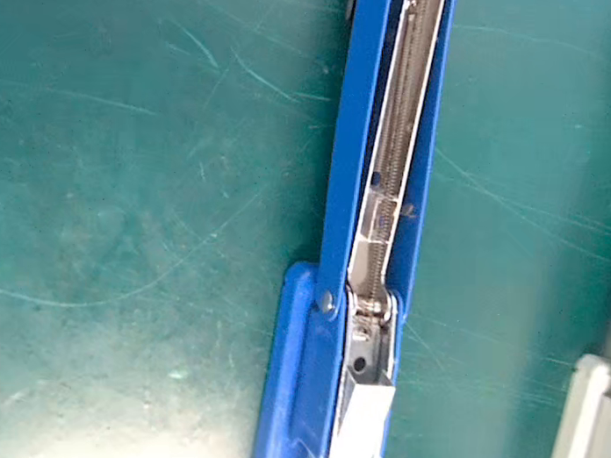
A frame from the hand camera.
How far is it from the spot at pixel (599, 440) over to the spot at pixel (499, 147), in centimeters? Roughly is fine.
around 10 cm
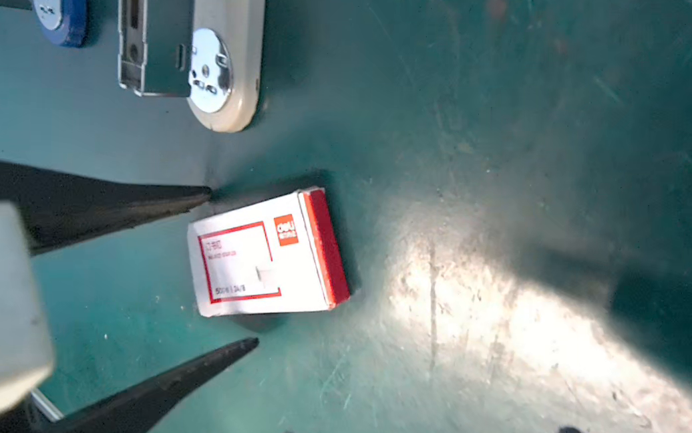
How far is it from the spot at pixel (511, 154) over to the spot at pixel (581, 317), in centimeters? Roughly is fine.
around 4 cm
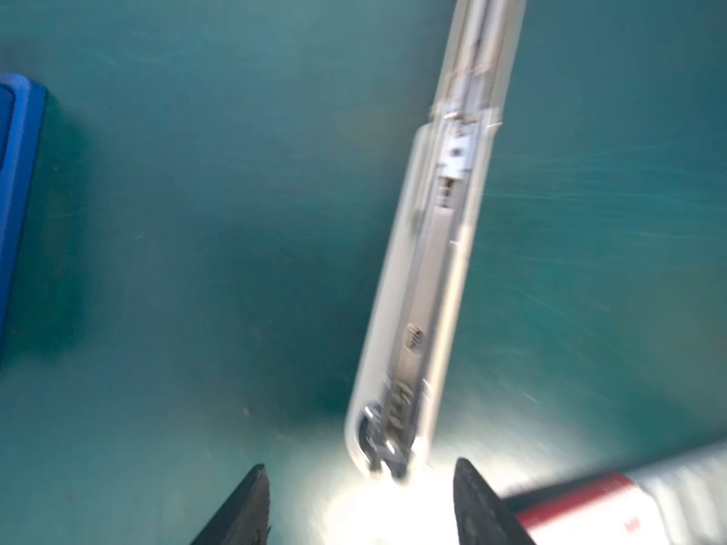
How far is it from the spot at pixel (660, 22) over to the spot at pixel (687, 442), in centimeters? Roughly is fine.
around 19 cm
